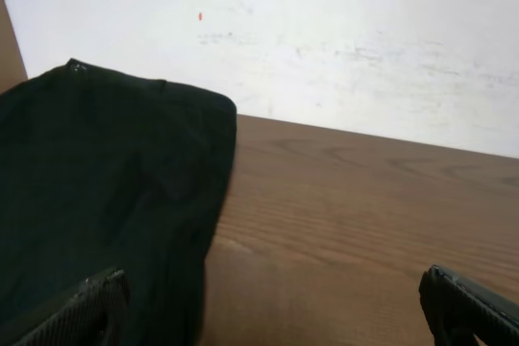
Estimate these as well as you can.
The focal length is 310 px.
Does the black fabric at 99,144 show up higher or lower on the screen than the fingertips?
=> In the 2D image, the black fabric at 99,144 appears higher than the fingertips.
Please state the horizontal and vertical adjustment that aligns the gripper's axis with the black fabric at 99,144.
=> The gripper should go 0.18 meters to the left and 0.04 meters down.
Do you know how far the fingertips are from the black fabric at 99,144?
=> I estimate 0.28 meters.
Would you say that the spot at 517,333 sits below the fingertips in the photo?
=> Yes.
